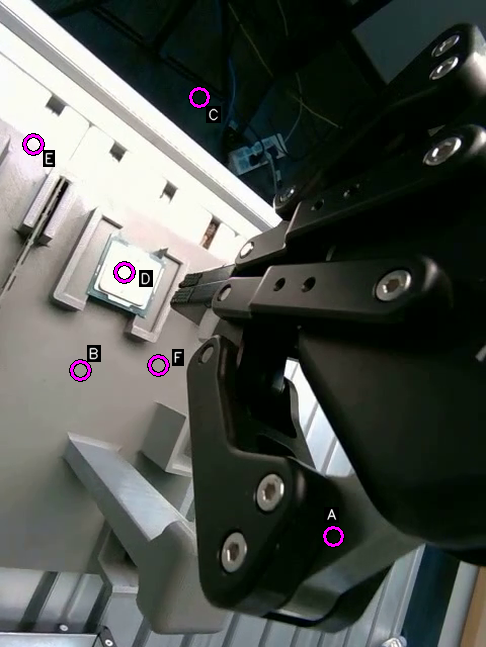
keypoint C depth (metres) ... 1.166
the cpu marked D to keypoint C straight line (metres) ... 1.129
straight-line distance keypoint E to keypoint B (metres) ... 0.129
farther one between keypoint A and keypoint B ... keypoint B
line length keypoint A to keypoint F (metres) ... 0.204
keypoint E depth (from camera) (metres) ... 0.219
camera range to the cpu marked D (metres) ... 0.234
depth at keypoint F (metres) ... 0.262
